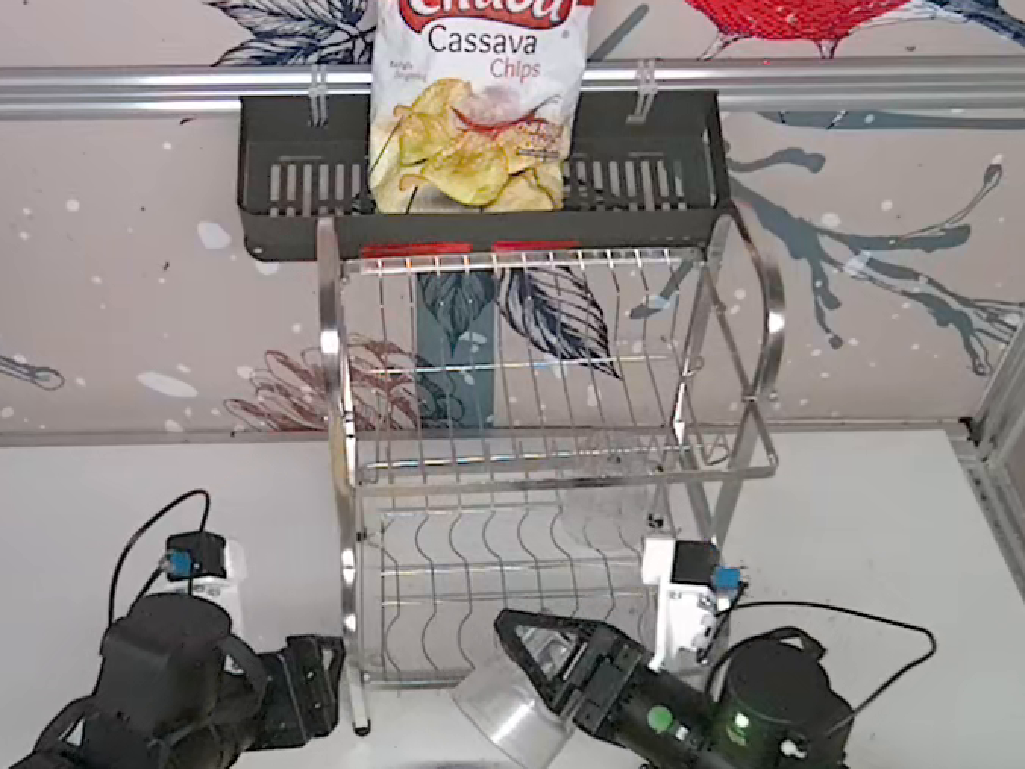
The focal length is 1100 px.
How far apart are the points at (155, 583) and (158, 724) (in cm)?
12.3
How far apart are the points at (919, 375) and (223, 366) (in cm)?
76.9
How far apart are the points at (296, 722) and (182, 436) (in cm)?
64.7
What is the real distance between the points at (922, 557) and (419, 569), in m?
0.522
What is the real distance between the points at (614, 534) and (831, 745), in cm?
48.4
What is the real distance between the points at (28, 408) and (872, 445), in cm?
94.7
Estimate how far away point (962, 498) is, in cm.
118.7
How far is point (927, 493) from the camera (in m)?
1.195
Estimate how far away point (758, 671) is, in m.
0.626
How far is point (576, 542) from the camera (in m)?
1.070
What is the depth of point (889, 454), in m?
1.215
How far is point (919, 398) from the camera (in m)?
1.246
